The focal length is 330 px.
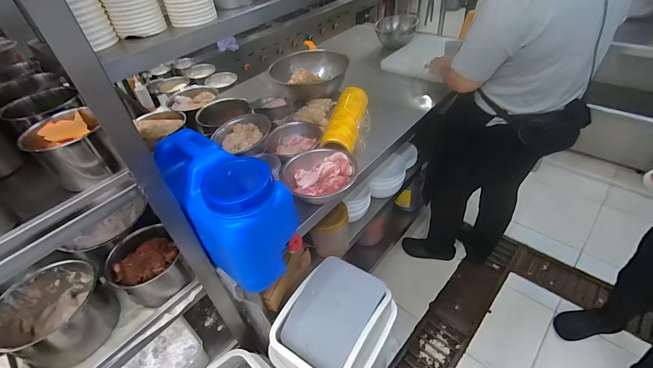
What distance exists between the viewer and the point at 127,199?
514mm

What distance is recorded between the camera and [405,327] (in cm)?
148.3

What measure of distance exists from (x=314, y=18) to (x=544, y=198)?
1.977 m

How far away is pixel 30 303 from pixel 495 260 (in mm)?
1778

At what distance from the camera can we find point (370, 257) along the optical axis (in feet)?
5.306

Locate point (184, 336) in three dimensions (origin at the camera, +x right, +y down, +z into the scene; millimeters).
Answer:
(-413, 443, 953)

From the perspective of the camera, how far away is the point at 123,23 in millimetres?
624

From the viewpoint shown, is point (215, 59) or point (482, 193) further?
point (215, 59)

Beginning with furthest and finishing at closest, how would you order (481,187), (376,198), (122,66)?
1. (481,187)
2. (376,198)
3. (122,66)

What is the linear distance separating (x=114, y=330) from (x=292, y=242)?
1.305 feet

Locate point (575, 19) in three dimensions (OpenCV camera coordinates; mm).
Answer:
(582, -385, 765)

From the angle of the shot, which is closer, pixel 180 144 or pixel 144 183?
pixel 144 183

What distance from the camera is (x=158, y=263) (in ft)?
2.217

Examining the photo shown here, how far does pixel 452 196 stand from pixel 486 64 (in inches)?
29.31

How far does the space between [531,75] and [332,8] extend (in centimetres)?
201.3

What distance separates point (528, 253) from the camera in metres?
1.710

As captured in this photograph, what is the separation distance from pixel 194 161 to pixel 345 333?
22.79 inches

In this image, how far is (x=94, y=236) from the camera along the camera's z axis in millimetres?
727

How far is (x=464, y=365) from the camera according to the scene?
4.380 ft

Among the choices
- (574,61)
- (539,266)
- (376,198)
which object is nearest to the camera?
(574,61)

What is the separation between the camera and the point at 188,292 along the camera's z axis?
69.2cm

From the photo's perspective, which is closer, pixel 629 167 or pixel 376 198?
pixel 376 198

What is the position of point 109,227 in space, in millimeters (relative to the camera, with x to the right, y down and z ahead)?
(-486, 98, 734)
